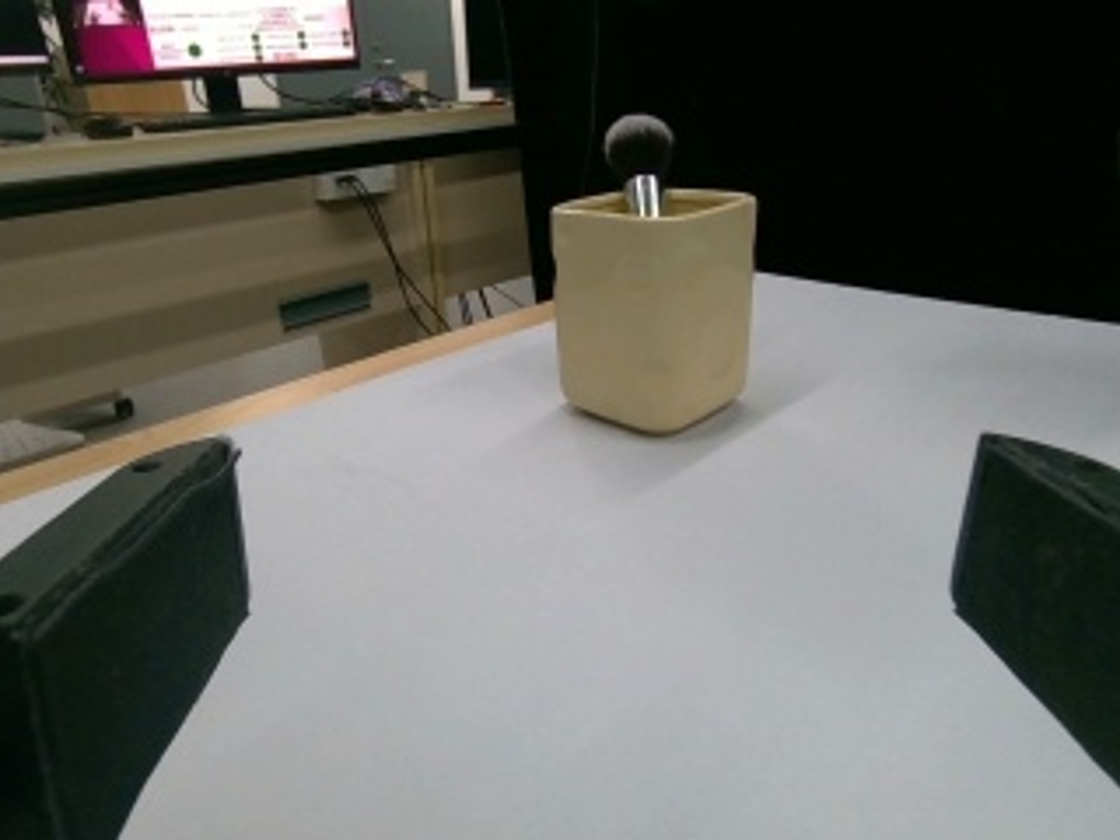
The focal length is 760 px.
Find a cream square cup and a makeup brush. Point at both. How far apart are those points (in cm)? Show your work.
Cream square cup: pixel (656, 306), depth ≈ 35.1 cm
Makeup brush: pixel (638, 155), depth ≈ 40.3 cm
Difference in the image plane ≈ 8.8 cm
Depth difference = 40.3 − 35.1 = 5.2 cm
Straight-line distance = √(difference in the image plane² + depth difference²) = √(8.8² + 5.2²) = 10.2 cm
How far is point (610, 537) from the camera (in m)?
0.305
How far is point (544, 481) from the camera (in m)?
0.351
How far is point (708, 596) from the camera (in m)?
0.266
